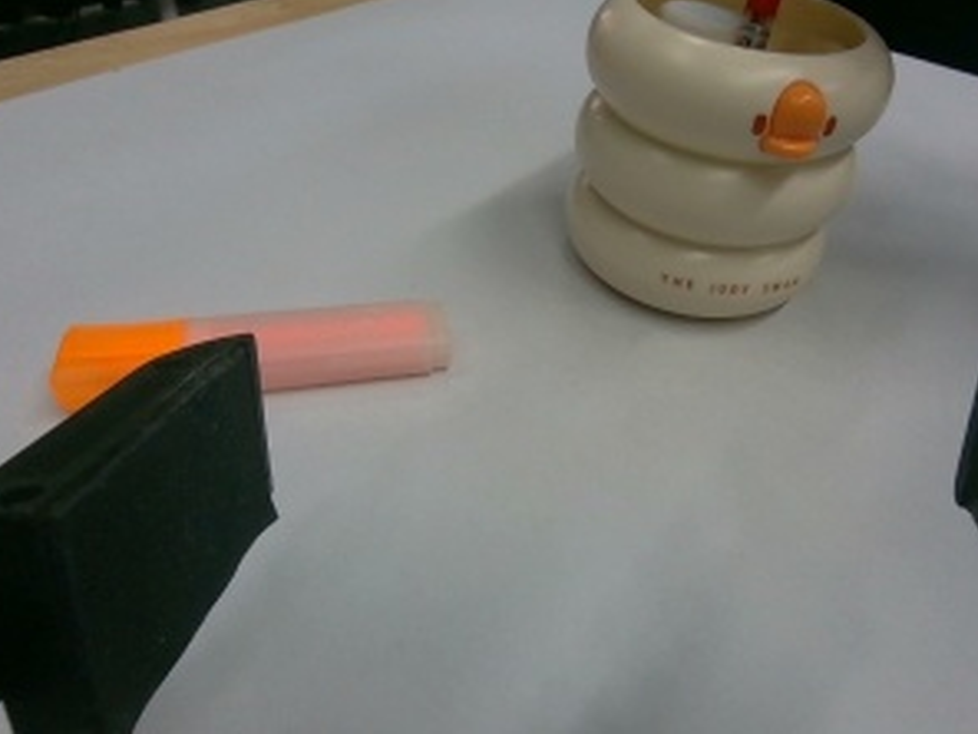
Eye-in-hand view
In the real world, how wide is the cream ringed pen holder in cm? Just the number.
9.7
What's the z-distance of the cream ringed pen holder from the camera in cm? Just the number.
21.5
